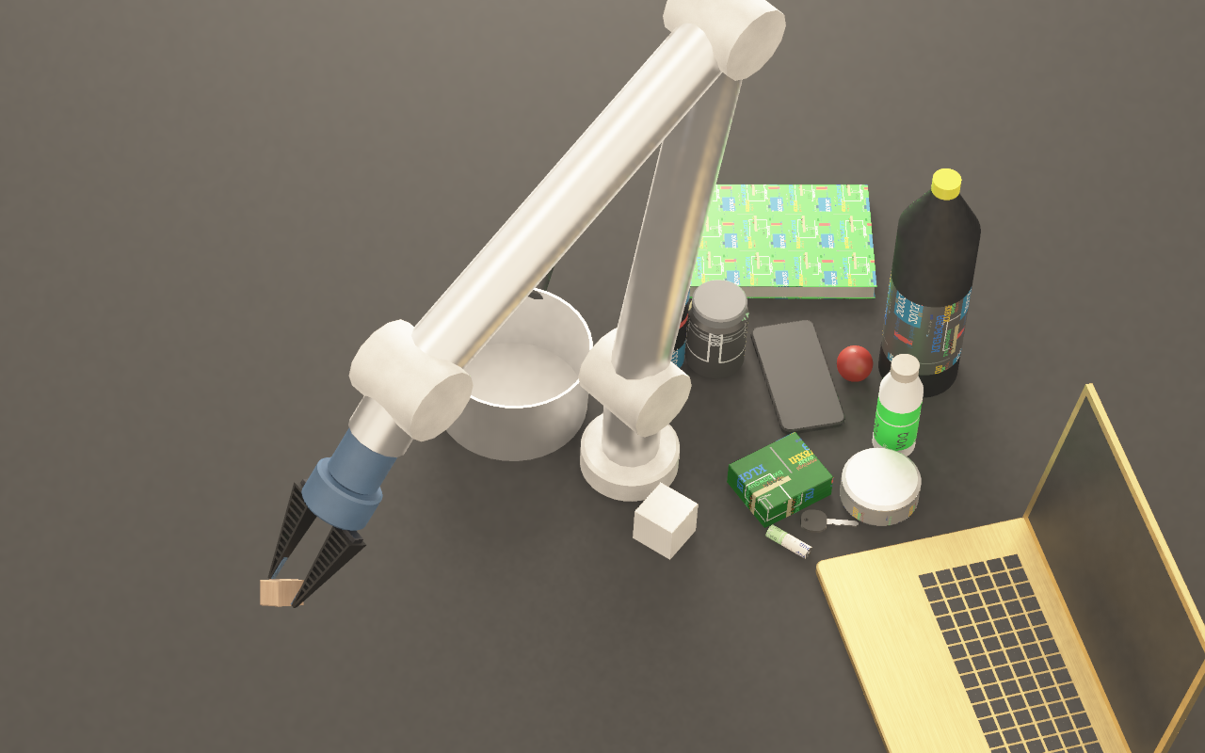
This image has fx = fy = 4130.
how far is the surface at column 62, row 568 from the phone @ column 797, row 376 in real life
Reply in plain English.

As the crow flies, the phone @ column 797, row 376 to the surface at column 62, row 568 is 2.7 ft.

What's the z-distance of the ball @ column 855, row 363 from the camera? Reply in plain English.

From the viewpoint of this photo, the ball @ column 855, row 363 is 14.8 ft away.

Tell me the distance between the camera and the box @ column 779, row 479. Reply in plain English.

The depth at the box @ column 779, row 479 is 14.4 ft.

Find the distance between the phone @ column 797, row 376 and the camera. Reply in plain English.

The camera sees the phone @ column 797, row 376 at a depth of 14.8 ft.

